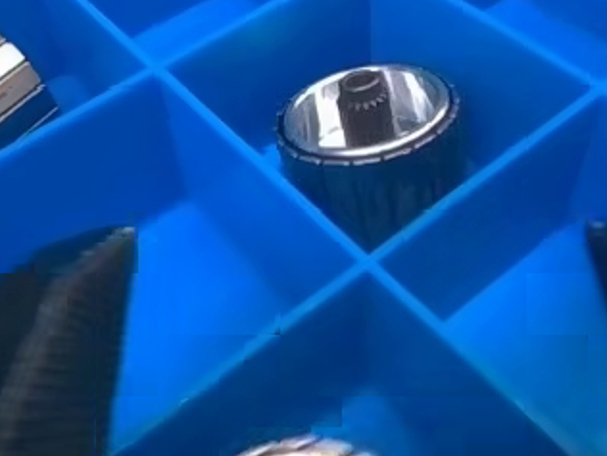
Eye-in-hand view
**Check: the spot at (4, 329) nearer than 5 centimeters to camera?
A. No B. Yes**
A. No

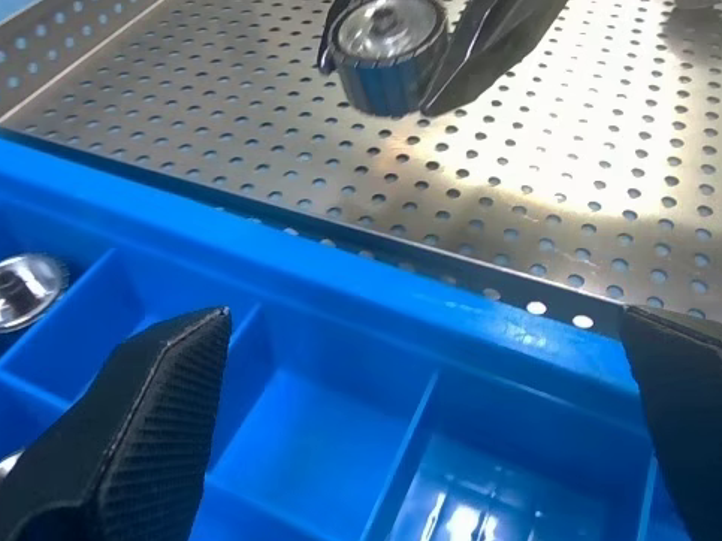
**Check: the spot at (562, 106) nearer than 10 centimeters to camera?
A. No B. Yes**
A. No

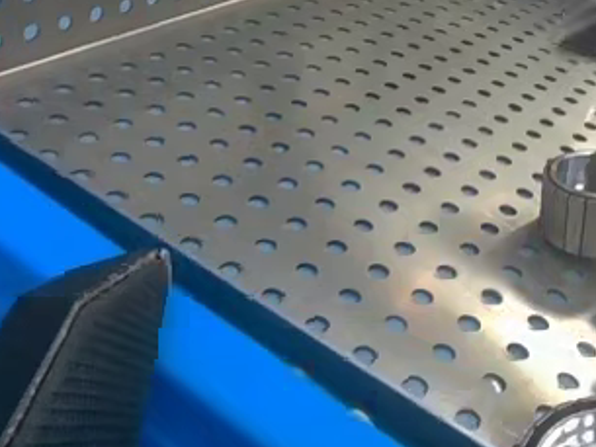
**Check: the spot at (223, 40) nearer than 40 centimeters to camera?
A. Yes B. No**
A. Yes

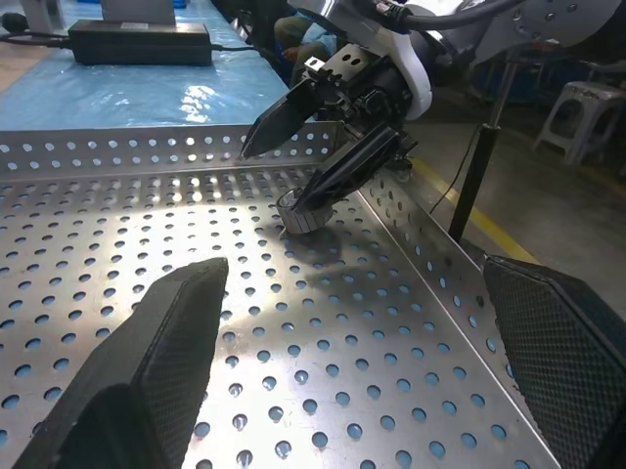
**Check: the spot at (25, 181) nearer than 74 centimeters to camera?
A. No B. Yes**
B. Yes

